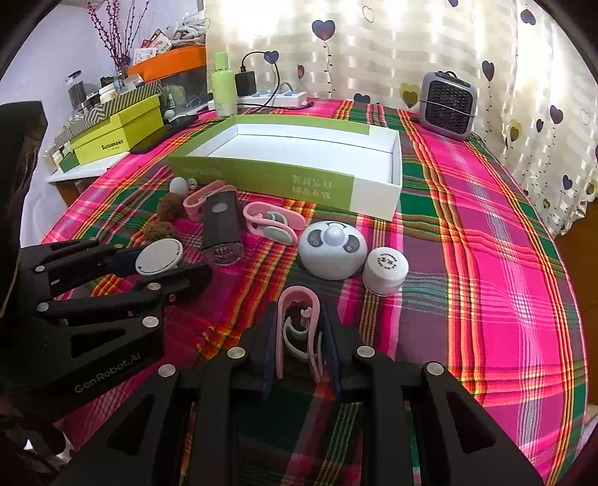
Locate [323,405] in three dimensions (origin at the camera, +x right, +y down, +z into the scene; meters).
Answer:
(0.013, 0.077, 0.096)

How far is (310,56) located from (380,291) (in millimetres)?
631

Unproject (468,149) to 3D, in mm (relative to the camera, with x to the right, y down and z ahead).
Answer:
(331, -196, 321)

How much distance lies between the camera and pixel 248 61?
502 millimetres

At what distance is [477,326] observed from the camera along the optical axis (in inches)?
4.48

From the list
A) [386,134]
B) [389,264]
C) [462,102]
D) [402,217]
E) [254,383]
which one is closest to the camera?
[254,383]

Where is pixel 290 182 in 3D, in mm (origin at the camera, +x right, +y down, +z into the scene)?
(-6, -58, 189)

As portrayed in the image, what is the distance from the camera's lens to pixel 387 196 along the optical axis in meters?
0.164

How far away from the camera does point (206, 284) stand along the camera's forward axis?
5.50 inches

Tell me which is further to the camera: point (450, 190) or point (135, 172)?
point (135, 172)

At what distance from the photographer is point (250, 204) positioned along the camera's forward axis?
17.4 centimetres

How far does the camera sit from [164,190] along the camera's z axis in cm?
23.2

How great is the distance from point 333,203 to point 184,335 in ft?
0.496

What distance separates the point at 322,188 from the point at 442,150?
10.84 inches

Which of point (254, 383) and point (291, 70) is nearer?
point (254, 383)

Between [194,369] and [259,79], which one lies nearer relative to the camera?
[194,369]

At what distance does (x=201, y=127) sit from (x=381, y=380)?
0.483m

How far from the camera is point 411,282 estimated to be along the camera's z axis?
0.141 m

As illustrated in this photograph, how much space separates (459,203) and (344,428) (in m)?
0.233

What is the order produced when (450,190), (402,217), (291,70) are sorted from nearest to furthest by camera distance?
1. (402,217)
2. (450,190)
3. (291,70)

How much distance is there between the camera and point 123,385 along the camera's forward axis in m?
0.096

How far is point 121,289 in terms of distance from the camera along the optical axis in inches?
5.61
